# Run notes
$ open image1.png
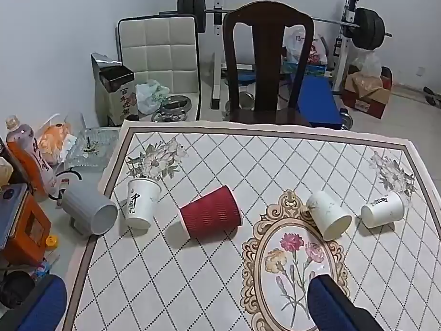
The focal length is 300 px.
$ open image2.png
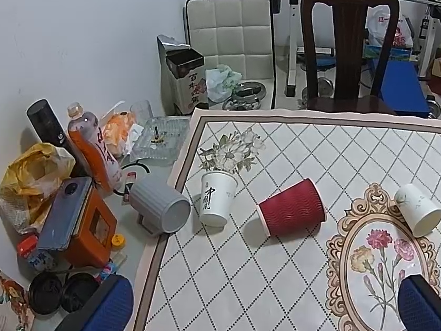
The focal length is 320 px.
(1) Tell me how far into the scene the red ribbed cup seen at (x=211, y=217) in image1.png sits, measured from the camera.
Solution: In camera coordinates, the red ribbed cup seen at (x=211, y=217) in image1.png has a depth of 538 millimetres.
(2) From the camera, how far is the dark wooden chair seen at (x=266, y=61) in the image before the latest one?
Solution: The dark wooden chair seen at (x=266, y=61) in the image before the latest one lies at roughly 1223 millimetres from the camera.
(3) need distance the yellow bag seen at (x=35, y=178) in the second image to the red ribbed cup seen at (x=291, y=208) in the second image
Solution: A straight line from the yellow bag seen at (x=35, y=178) in the second image to the red ribbed cup seen at (x=291, y=208) in the second image would be 485 millimetres long.
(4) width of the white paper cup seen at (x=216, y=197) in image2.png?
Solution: The white paper cup seen at (x=216, y=197) in image2.png is approximately 60 millimetres in width.
